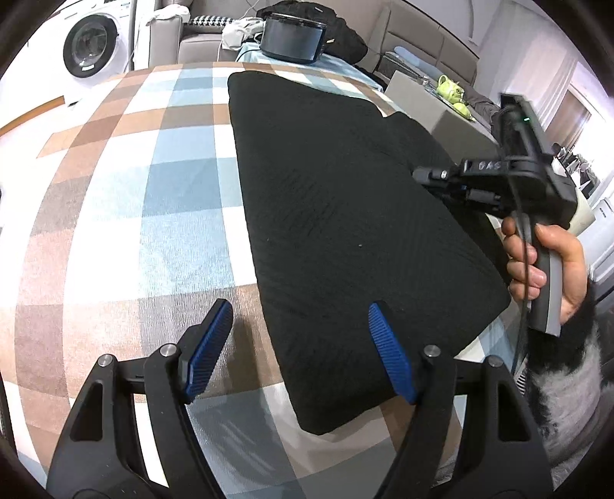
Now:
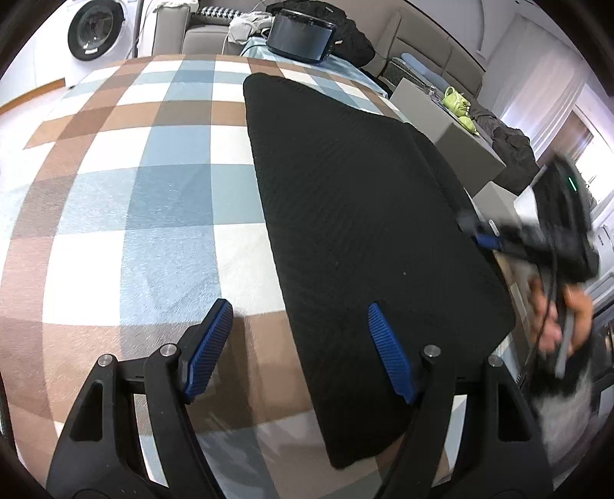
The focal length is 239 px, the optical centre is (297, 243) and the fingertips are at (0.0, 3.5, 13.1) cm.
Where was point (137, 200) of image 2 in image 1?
[151, 192]
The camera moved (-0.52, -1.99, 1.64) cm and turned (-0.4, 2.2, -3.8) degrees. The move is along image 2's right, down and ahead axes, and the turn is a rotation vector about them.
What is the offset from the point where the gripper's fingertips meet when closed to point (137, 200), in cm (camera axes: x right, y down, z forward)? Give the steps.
Match in image 1: (151, 192)
Lens distortion: too large to triangulate
Depth by eye ≈ 14.6 cm
Right of the camera ≈ -11.9 cm
Down from the camera ≈ -3.2 cm
From the fingertips = (right, down, depth) - fingertips = (-11.9, -3.2, 14.6) - (0.0, 3.5, 13.1) = (-11.9, -6.7, 1.5) cm
Would closing now pinch that exact spot? no
